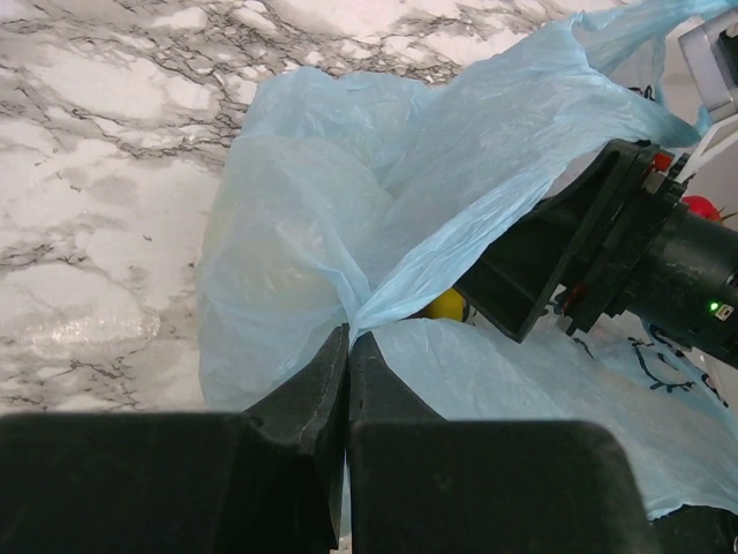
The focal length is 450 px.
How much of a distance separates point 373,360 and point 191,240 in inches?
9.56

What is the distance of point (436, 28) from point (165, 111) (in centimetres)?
27.3

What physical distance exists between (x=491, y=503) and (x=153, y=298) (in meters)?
0.308

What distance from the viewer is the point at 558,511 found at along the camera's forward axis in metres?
0.029

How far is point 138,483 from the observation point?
30mm

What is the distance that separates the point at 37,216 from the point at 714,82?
0.367 meters

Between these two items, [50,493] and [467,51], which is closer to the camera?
[50,493]

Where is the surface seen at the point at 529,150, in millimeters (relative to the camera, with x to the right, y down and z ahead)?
(61, -51, 173)

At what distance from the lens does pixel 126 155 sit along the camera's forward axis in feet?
1.011

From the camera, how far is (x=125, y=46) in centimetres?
32.2

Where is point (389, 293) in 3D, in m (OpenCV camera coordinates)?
(0.005, 0.004, 0.144)

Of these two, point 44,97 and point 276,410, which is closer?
point 276,410

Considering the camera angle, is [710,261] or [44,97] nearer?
[710,261]

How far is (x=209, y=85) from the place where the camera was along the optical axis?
34.0cm

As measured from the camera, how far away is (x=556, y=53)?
0.191 meters

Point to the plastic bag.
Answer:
[303, 219]

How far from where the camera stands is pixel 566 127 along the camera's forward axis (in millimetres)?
177

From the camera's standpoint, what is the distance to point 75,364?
27.3 cm
